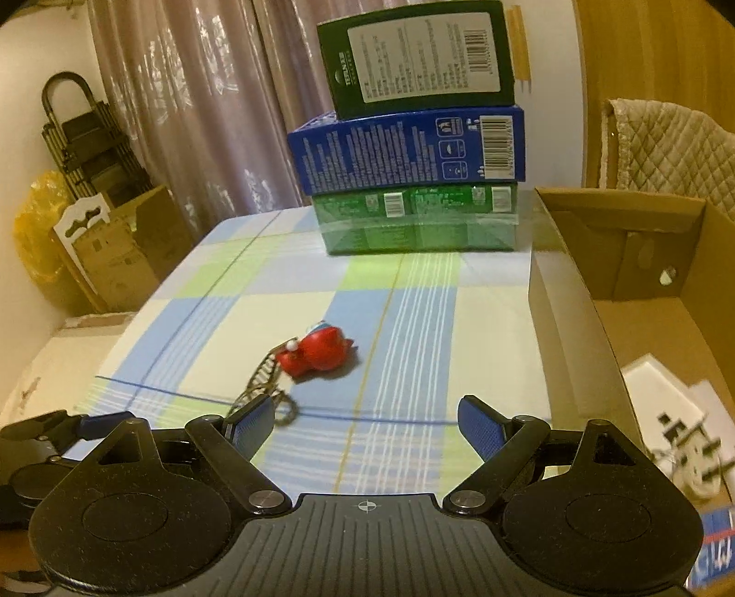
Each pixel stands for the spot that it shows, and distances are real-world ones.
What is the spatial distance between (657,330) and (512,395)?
0.189 meters

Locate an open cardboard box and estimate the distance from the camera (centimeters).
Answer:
(579, 294), 16.4 centimeters

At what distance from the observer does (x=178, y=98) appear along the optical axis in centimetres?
121.6

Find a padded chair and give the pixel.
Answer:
(666, 142)

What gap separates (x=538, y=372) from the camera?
276 millimetres

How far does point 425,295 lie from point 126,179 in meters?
1.907

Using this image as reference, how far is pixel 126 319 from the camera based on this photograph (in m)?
1.057

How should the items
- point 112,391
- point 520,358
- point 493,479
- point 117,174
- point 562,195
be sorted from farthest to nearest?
point 117,174 → point 112,391 → point 520,358 → point 562,195 → point 493,479

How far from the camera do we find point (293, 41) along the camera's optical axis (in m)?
1.014

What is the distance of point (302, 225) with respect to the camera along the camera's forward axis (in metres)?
0.601

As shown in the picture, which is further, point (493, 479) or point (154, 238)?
point (154, 238)

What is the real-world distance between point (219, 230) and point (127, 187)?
1.372 metres

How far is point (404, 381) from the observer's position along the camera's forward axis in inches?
11.99

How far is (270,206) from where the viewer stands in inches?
62.72

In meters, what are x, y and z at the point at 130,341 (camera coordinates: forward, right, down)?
(0.443, -0.367, 0.036)

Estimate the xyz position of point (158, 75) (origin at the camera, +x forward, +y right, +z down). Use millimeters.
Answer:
(1128, -1014, -1185)

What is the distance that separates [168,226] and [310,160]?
0.978 metres

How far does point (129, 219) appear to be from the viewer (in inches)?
35.95

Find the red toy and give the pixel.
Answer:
[319, 353]
